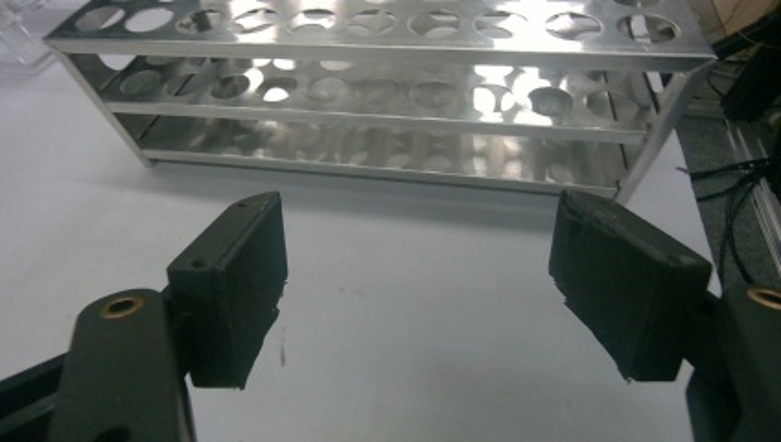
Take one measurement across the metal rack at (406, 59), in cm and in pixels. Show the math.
Physical span ~ 24.3 cm
Edges: (93, 98), (687, 98)
Apparent span = 687 - 93 = 594 px
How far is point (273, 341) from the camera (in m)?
0.154
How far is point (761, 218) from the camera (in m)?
1.010
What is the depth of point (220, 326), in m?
0.071
